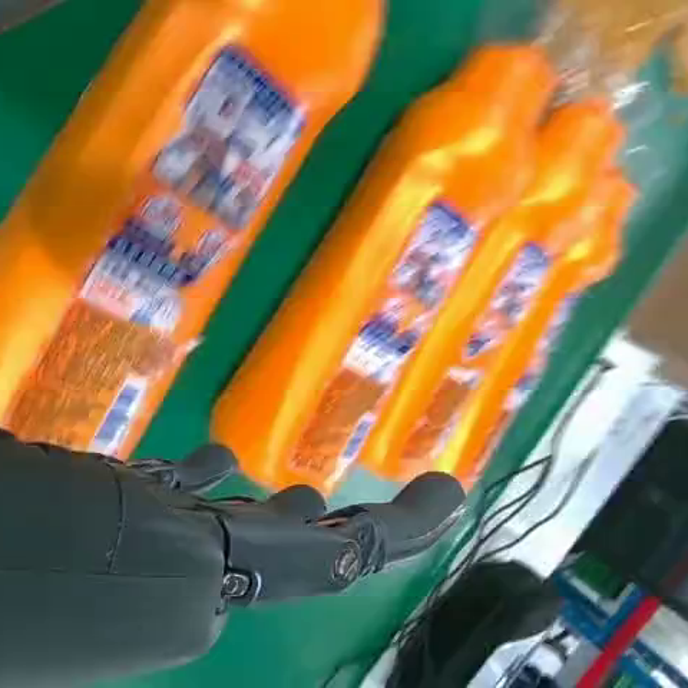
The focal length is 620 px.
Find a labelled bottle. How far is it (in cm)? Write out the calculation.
Position in the image: (538, 230)
Edges: (396, 479), (608, 109)
Apparent size = √((608 - 396)² + (479 - 109)²) = 426 px
True size ≈ 27.0 cm
Distance from the camera = focal length × true size / apparent size = 620 × 27.0 / 426 = 39.3 cm
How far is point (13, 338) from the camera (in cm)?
20.7
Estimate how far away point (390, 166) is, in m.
0.32
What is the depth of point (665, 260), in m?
0.73
